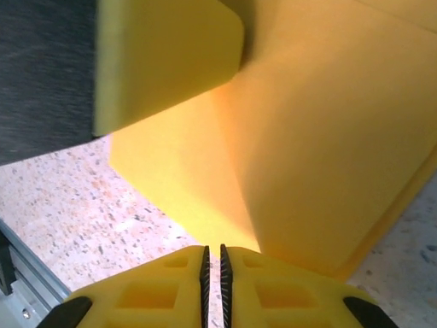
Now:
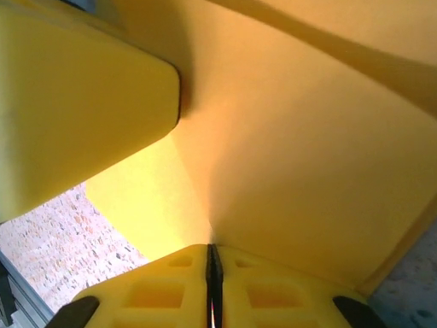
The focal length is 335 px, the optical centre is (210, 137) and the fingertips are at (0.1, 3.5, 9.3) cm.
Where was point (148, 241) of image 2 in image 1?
[173, 201]
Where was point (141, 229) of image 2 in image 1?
[165, 190]
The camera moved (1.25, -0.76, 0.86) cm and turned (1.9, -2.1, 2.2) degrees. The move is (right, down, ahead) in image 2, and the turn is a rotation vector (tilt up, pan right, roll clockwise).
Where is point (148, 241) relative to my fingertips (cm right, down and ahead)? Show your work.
In image 1: (173, 201)
Lens distortion: small
With the camera's turn undone = (173, 201) rotated by (-1.9, 2.1, -2.2) degrees = (188, 214)
Disparity in x = 188 - 148 = 40 px
Pixels from centre = 188 - 210 = -22 px
Depth = (focal length * move right - pixels from centre * move ahead) / disparity = (335 * 1.25 - (-22) * 0.86) / 40 = (418.75 - (-18.92)) / 40 = 437.67 / 40 = 10.9 cm
Right of the camera = (x - centre x) * depth / focal length = (148 - 210) * 10.9 / 335 = -2.0 cm
Down from the camera = (y - centre y) * depth / focal length = (241 - 137) * 10.9 / 335 = 3.4 cm
Offset = (right, down, depth) - fingertips = (-2.0, 3.4, 10.9) - (0.1, 3.5, 9.3) = (-2.1, -0.1, 1.6) cm
Is that point where the fingertips would close? maybe
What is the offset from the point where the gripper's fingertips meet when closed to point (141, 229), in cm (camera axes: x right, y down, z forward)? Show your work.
In image 1: (165, 190)
Lens distortion: small
With the camera's turn undone = (165, 190) rotated by (-1.9, 2.1, -2.2) degrees = (179, 203)
Disparity in x = 179 - 141 = 38 px
Pixels from centre = 179 - 210 = -31 px
Depth = (focal length * move right - pixels from centre * move ahead) / disparity = (335 * 1.25 - (-31) * 0.86) / 38 = (418.75 - (-26.66)) / 38 = 445.41 / 38 = 11.7 cm
Right of the camera = (x - centre x) * depth / focal length = (141 - 210) * 11.7 / 335 = -2.4 cm
Down from the camera = (y - centre y) * depth / focal length = (229 - 137) * 11.7 / 335 = 3.2 cm
Offset = (right, down, depth) - fingertips = (-2.4, 3.2, 11.7) - (0.1, 3.5, 9.3) = (-2.5, -0.3, 2.4) cm
Is that point where the fingertips would close? no
